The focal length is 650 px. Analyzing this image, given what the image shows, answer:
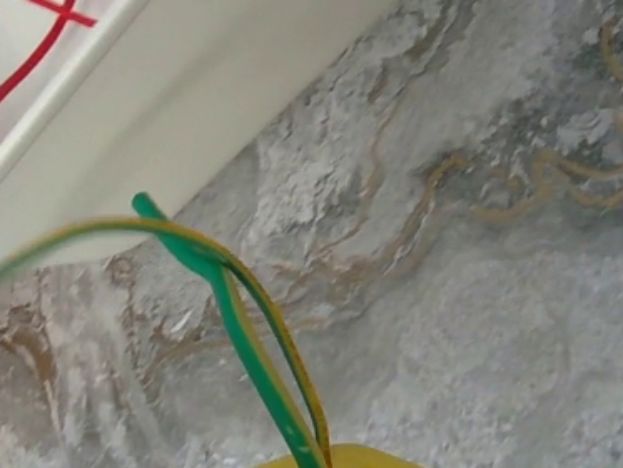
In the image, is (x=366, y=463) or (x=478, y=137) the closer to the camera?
(x=366, y=463)

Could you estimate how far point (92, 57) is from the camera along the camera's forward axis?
0.103 meters

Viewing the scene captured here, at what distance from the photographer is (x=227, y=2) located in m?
0.111

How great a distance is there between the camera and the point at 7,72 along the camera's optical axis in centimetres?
21.8

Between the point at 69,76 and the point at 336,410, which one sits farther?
the point at 336,410

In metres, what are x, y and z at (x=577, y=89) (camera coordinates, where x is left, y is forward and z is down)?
(-0.057, 0.138, -0.031)

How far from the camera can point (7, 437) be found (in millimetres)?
228

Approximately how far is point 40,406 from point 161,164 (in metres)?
0.118

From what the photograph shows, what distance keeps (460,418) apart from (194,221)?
9.0 cm

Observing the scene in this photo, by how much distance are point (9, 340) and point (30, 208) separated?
117 millimetres

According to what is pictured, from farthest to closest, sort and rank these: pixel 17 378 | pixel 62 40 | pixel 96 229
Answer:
pixel 17 378 > pixel 62 40 > pixel 96 229

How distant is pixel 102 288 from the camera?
206 mm

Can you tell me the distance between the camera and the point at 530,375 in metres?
0.142

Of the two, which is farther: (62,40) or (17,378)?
(17,378)

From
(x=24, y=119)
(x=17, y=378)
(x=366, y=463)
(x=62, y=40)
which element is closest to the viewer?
(x=366, y=463)

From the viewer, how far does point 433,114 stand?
15.4 centimetres

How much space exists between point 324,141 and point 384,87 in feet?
0.067

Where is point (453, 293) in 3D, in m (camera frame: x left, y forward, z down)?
(-0.033, 0.151, 0.014)

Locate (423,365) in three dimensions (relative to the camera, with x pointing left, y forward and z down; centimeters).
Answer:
(-2.6, 15.4, 3.1)

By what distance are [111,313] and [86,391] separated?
0.092 ft

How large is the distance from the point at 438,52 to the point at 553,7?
0.088 feet

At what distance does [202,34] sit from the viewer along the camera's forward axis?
0.115m

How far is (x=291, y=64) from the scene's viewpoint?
144mm
